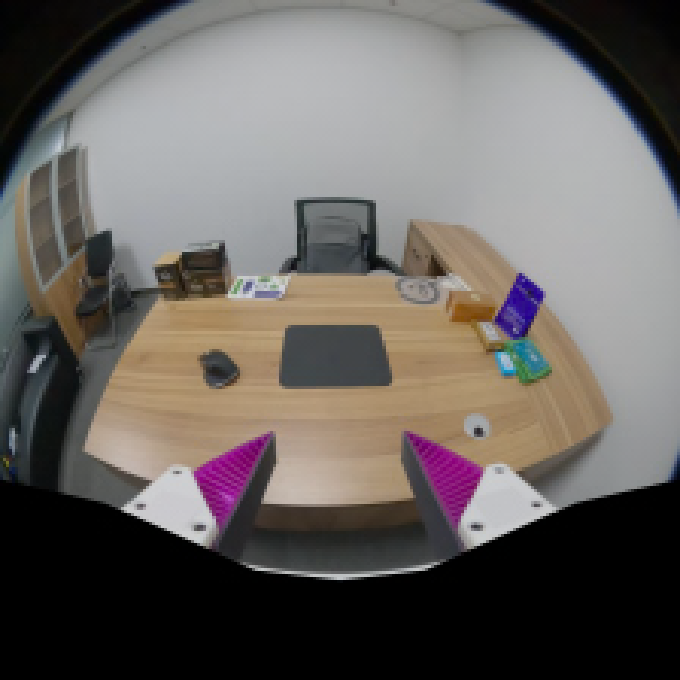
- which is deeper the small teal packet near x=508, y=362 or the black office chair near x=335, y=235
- That's the black office chair.
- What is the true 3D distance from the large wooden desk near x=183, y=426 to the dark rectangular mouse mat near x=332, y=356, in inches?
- roughly 15.2 inches
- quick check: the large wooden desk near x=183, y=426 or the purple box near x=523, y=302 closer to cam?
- Looks like the large wooden desk.
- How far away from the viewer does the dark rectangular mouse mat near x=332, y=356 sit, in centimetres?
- Roughly 64.5 centimetres.
